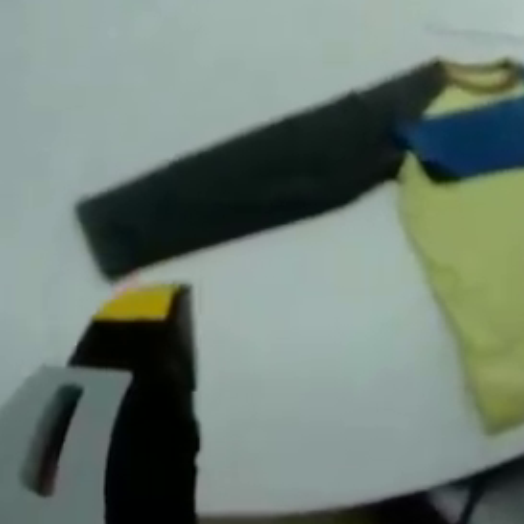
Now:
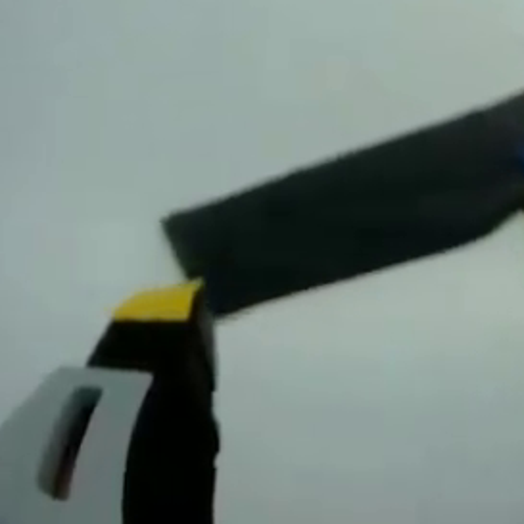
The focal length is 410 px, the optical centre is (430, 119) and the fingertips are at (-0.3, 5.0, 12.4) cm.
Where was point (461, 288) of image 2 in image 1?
[326, 255]
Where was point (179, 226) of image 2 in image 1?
[89, 208]
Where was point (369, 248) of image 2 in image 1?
[240, 218]
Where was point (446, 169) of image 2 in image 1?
[316, 147]
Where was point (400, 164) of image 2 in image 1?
[274, 145]
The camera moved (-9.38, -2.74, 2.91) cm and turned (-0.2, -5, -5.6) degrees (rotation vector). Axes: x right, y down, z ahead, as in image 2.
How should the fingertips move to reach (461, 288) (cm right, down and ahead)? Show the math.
In image 1: (326, 255)
Lens distortion: too large to triangulate
Estimated depth ≈ 28.6 cm
Right of the camera ≈ 2.3 cm
Down from the camera ≈ 12.6 cm
Offset = (right, down, depth) − fingertips = (2.3, 12.6, 28.6) − (-0.3, 5.0, 12.4) = (2.6, 7.6, 16.2) cm
Between the fingers? no
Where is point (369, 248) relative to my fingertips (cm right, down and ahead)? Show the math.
In image 1: (240, 218)
Lens distortion: too large to triangulate
Estimated depth ≈ 28.8 cm
Right of the camera ≈ -4.5 cm
Down from the camera ≈ 9.5 cm
Offset = (right, down, depth) − fingertips = (-4.5, 9.5, 28.8) − (-0.3, 5.0, 12.4) = (-4.2, 4.5, 16.4) cm
Between the fingers? no
